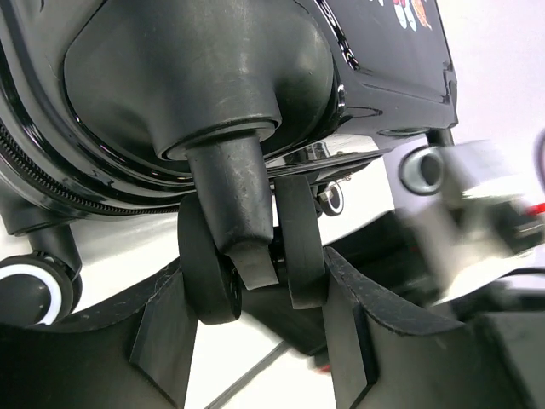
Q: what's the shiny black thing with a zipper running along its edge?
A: a suitcase
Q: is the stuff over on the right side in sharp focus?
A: no, it's blurry
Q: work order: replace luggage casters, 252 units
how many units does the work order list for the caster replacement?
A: 252 units
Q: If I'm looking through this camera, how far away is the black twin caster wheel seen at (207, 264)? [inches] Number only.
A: 4.5
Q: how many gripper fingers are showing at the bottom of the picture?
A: there are two gripper fingers.
